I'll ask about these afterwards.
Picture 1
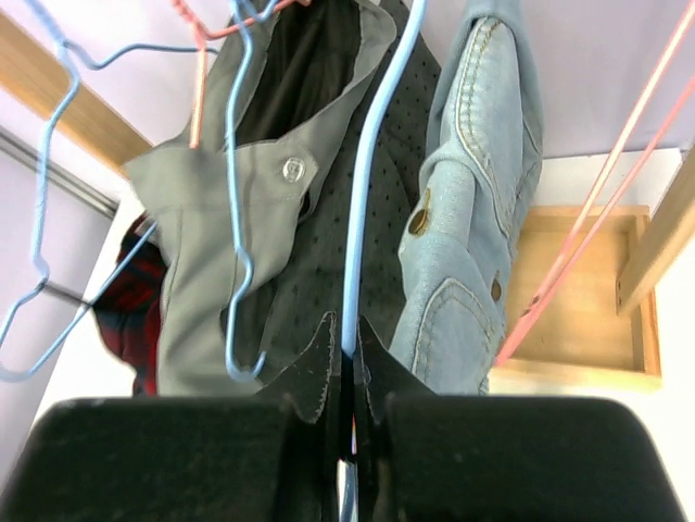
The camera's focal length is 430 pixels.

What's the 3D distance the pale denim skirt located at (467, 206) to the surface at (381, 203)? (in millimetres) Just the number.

135

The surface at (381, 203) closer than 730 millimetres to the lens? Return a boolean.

True

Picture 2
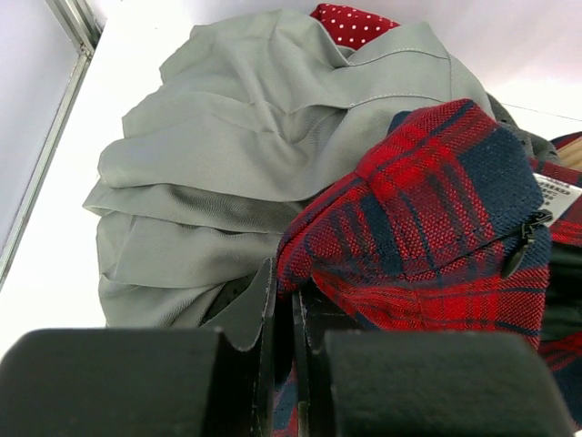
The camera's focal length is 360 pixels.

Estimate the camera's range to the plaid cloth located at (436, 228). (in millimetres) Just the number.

100

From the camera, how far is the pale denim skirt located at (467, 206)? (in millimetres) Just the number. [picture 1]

229

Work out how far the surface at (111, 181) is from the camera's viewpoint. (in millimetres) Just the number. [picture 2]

306

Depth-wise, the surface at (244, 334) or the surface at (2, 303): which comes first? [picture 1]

surface at (244, 334)

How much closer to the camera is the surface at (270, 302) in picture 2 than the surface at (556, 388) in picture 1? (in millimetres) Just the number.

448

